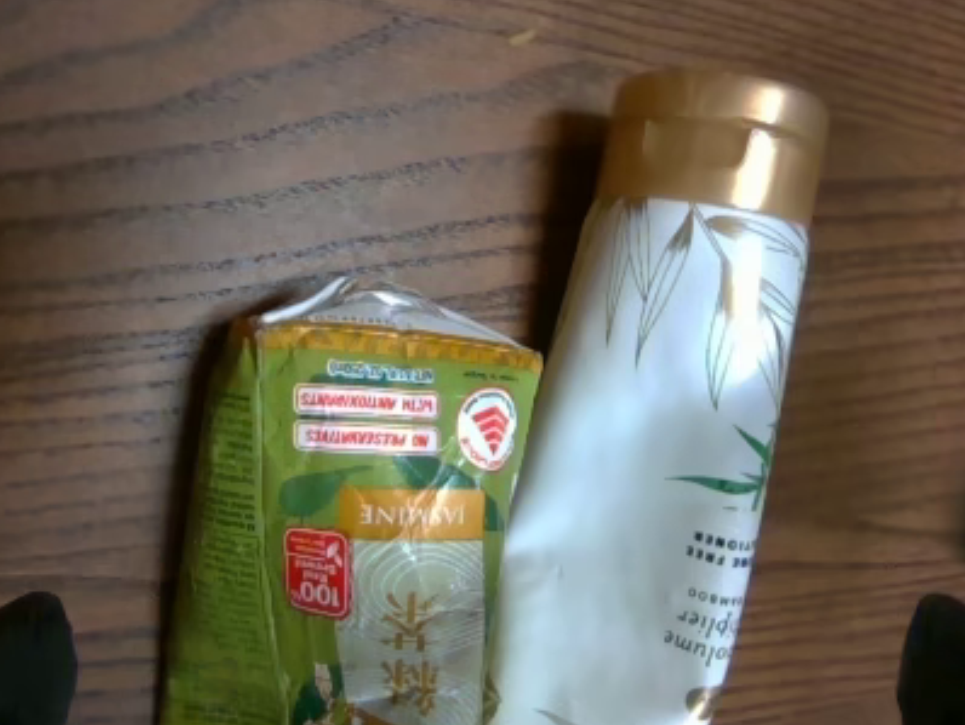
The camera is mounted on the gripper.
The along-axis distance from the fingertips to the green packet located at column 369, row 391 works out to 0.045 m.
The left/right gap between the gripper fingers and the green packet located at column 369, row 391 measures 0.017 m to the left.
